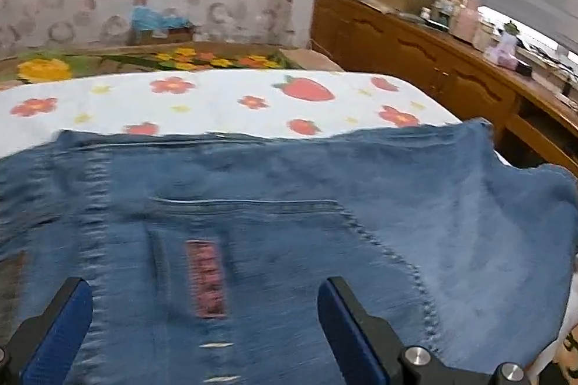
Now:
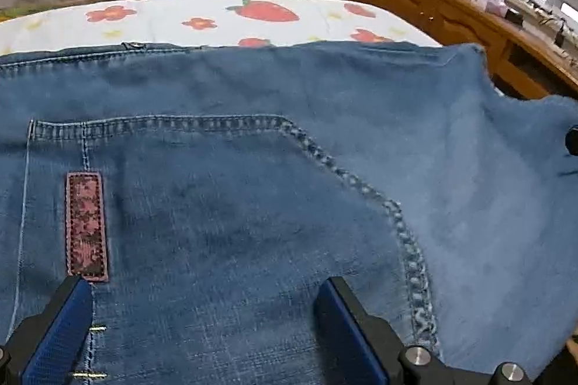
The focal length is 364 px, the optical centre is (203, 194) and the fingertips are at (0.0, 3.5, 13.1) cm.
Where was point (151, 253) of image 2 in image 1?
[256, 299]
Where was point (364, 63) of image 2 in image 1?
[394, 151]
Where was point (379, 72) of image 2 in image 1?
[405, 158]
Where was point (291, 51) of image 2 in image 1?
[339, 143]
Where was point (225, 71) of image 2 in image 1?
[292, 162]
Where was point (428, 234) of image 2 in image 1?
[438, 287]
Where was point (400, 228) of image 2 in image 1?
[418, 283]
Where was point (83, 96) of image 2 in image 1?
[185, 177]
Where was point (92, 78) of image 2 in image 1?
[189, 162]
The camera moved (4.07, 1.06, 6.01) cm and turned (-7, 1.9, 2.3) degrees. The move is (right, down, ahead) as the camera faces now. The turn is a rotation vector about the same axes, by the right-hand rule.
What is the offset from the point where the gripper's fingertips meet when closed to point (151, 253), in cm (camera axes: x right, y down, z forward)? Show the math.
Match in image 1: (256, 299)
Lens distortion: small
With the camera's turn undone = (256, 299) rotated by (7, -1.9, -2.3) degrees = (246, 250)
Shift in x = 246 - 151 = 95 px
Pixels from centre = 246 - 203 = 43 px
Depth = (focal length · move right - pixels from centre · move ahead) / shift = (364 · 4.07 - 43 · 6.01) / 95 = (1481.48 - 258.43) / 95 = 1223.05 / 95 = 12.9 cm
Right of the camera = (x - centre x) · depth / focal length = (151 - 203) · 12.9 / 364 = -1.8 cm
Down from the camera = (y - centre y) · depth / focal length = (253 - 194) · 12.9 / 364 = 2.1 cm
From the fingertips = (right, down, depth) - fingertips = (-1.8, 2.1, 12.9) - (0.0, 3.5, 13.1) = (-1.8, -1.4, -0.2) cm
Would the fingertips close on that exact spot? maybe
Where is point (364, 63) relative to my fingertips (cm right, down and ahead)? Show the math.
Match in image 1: (394, 151)
Lens distortion: too large to triangulate
Depth ≈ 22.3 cm
Right of the camera ≈ 11.2 cm
Down from the camera ≈ -9.1 cm
From the fingertips = (right, down, depth) - fingertips = (11.2, -9.1, 22.3) - (0.0, 3.5, 13.1) = (11.2, -12.6, 9.2) cm
Would the fingertips close on that exact spot? no
